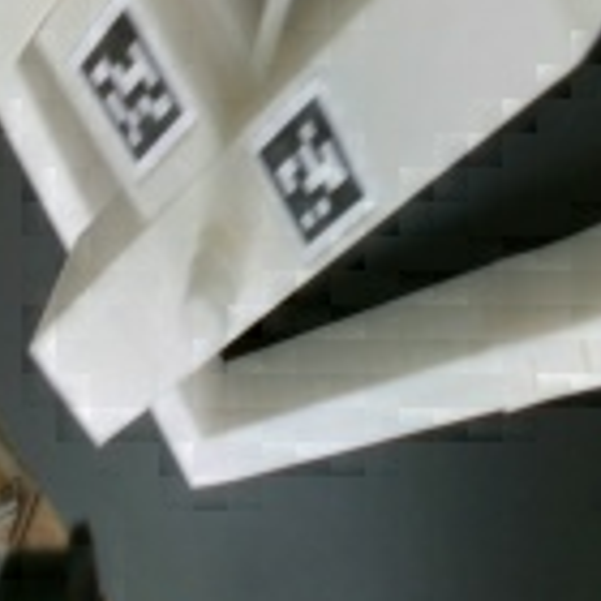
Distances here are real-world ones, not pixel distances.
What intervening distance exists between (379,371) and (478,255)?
0.052 m

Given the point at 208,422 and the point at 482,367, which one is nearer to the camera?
the point at 482,367

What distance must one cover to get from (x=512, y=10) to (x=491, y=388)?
0.524 feet

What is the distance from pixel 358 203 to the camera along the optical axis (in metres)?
0.166

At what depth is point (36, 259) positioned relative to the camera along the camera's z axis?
14.80 inches

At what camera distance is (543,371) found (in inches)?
10.65

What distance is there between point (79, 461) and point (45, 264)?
102 mm

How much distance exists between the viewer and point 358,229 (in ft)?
0.557

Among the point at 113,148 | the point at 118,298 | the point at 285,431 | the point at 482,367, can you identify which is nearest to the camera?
the point at 113,148

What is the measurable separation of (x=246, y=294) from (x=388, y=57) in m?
0.061

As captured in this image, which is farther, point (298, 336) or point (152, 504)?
point (152, 504)

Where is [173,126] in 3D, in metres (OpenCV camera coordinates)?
(-0.032, -0.025, 0.173)

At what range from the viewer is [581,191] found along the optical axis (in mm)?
267

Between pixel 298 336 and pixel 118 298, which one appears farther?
pixel 298 336

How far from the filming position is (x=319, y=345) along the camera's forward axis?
1.090ft

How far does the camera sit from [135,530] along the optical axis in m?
0.467

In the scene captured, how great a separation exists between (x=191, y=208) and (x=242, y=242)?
0.015m

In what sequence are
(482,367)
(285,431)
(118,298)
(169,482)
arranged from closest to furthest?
(118,298), (482,367), (285,431), (169,482)

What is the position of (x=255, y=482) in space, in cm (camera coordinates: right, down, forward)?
(-2.7, 6.1, 40.9)

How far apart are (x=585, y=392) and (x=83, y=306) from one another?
22.4 centimetres

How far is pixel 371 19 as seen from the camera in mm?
146

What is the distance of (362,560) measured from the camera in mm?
413

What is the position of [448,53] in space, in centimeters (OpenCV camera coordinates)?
(3.2, -3.0, 14.3)
